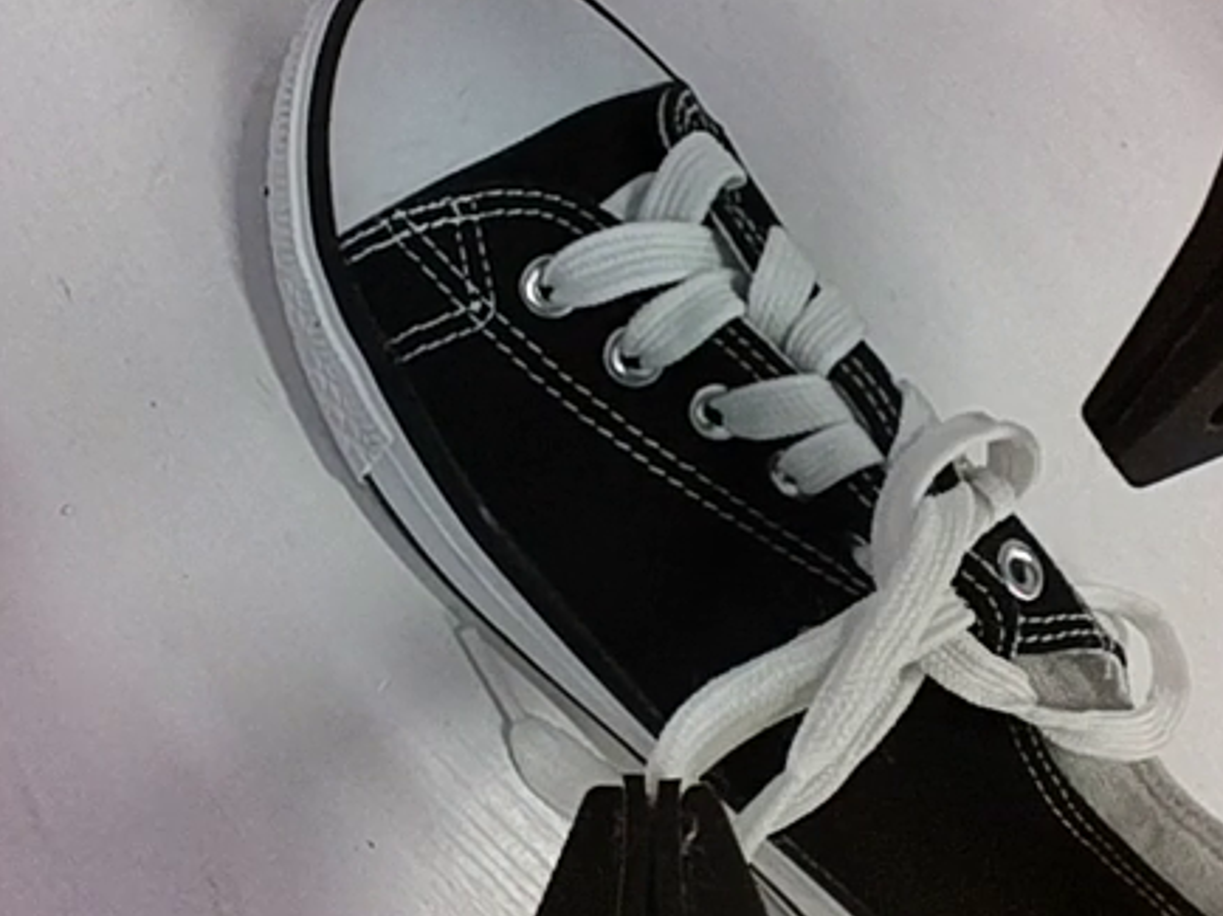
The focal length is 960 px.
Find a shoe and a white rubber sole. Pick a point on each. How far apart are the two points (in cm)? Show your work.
Shoe: pixel (638, 438), depth ~ 15.0 cm
White rubber sole: pixel (463, 573), depth ~ 14.8 cm
Offset in the image plane ~ 3.6 cm
Depth offset = 15.0 - 14.8 = 0.2 cm
Straight-line distance = sqrt(offset in the image plane**2 + depth offset**2) = sqrt(3.6**2 + 0.2**2) = 3.6 cm
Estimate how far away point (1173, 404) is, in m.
0.12
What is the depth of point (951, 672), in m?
0.12
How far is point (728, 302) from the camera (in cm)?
14.5
